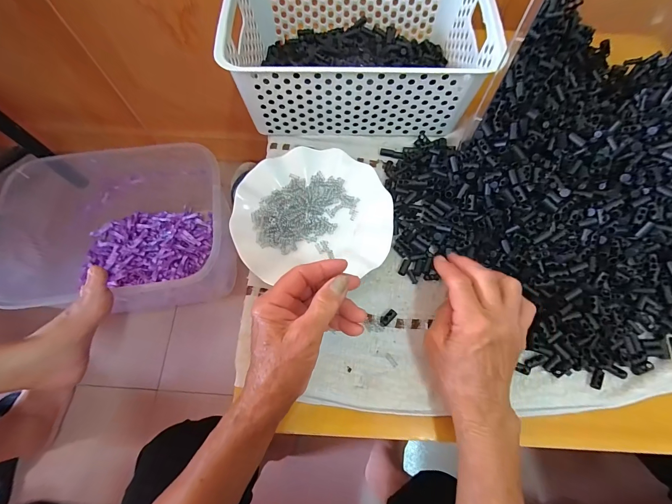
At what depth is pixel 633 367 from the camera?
319 millimetres

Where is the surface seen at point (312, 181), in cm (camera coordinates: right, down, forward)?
(-2.9, -8.8, 39.3)

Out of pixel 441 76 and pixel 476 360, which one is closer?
pixel 476 360

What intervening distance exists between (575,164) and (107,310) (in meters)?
0.721

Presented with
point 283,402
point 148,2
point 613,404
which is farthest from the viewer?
point 148,2

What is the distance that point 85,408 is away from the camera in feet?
2.446

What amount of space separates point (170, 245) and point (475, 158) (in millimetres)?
783

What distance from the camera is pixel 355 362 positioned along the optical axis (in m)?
0.326

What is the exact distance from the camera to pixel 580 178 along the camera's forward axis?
0.337 metres

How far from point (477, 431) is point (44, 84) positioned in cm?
111.8

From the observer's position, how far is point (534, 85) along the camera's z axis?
1.108 feet

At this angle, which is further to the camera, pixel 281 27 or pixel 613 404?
pixel 281 27

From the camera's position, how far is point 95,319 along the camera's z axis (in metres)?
0.534

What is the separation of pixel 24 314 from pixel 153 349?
59.6 centimetres

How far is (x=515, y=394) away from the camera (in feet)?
1.035

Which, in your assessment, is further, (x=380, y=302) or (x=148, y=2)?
(x=148, y=2)

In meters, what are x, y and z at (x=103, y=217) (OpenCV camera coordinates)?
(-0.697, -0.103, 0.931)

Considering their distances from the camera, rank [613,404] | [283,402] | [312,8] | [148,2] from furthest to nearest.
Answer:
[148,2] > [312,8] > [613,404] > [283,402]

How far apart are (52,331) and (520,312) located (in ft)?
2.167

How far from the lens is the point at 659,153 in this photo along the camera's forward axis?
32.5 cm

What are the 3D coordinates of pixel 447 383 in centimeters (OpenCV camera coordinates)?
(9.9, 11.7, 27.6)

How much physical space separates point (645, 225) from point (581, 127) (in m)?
0.121

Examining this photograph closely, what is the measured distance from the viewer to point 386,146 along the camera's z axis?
422mm
